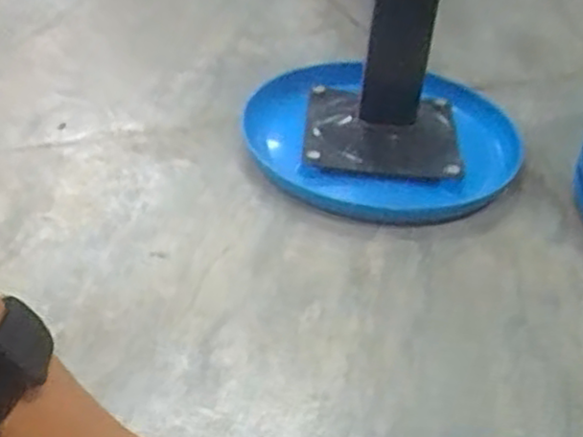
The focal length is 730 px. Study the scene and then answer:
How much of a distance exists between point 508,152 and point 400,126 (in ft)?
0.38

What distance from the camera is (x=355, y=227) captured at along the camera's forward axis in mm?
674

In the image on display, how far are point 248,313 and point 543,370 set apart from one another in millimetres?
230

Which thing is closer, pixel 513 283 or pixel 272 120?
pixel 513 283

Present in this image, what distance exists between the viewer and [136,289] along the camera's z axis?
1.934 ft

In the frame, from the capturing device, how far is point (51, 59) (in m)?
0.90

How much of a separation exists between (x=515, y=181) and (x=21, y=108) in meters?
0.53

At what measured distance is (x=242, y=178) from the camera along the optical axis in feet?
2.35

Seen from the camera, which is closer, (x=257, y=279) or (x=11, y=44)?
(x=257, y=279)

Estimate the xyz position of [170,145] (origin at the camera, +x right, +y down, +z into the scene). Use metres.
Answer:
(-0.128, -0.077, 0.771)

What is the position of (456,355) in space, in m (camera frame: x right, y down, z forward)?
(0.124, 0.103, 0.545)

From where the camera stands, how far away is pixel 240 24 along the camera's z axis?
1.06m

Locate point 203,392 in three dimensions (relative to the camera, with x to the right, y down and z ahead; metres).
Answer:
(-0.061, 0.121, 0.509)

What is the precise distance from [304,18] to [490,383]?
25.55 inches

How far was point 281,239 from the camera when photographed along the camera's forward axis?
2.140ft

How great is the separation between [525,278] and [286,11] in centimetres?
57.4

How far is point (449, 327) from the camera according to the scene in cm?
56.9

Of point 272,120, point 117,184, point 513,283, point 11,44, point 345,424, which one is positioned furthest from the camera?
point 11,44

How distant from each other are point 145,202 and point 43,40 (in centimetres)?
37.9

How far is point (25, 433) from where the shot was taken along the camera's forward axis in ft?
0.84

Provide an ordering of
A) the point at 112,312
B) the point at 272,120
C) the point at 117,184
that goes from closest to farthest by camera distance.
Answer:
the point at 112,312
the point at 117,184
the point at 272,120

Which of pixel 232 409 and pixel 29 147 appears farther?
pixel 29 147

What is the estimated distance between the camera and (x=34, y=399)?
0.844 feet
